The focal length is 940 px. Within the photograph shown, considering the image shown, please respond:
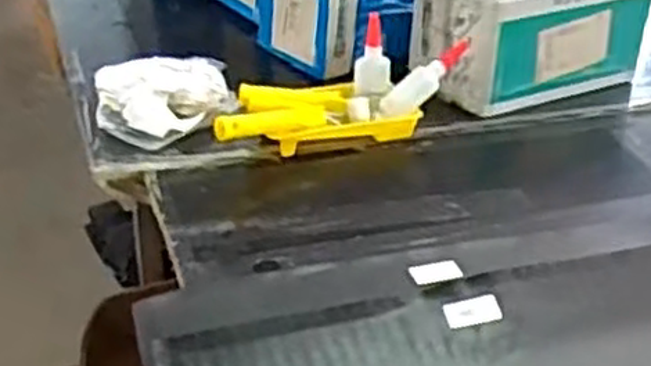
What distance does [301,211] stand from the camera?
3.351 ft

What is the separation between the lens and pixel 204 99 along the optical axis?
1.189 metres

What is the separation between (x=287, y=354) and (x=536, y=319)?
0.751 feet

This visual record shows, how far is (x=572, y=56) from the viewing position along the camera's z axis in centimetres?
125.6

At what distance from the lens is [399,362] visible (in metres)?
0.811

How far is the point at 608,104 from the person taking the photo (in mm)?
1329

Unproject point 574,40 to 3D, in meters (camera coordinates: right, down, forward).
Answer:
(0.330, -0.188, 1.241)

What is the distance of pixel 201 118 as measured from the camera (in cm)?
118.8

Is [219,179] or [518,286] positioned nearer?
[518,286]

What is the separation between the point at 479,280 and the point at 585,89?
0.523m

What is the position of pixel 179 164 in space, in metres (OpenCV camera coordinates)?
(-0.166, -0.021, 1.085)

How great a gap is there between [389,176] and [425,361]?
1.038 ft

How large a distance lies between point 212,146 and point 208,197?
77mm

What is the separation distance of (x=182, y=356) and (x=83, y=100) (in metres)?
0.527

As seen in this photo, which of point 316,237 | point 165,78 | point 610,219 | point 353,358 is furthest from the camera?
point 165,78

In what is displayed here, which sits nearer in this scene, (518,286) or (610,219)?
(518,286)

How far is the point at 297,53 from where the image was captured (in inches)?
52.58

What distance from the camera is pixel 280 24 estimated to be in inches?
52.88

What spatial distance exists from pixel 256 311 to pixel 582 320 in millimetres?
298

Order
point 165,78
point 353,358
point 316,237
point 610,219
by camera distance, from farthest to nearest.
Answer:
1. point 165,78
2. point 610,219
3. point 316,237
4. point 353,358

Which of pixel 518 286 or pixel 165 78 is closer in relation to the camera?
pixel 518 286

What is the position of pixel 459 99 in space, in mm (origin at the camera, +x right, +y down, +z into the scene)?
(176, -111, 1240)

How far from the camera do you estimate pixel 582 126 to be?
4.079 feet
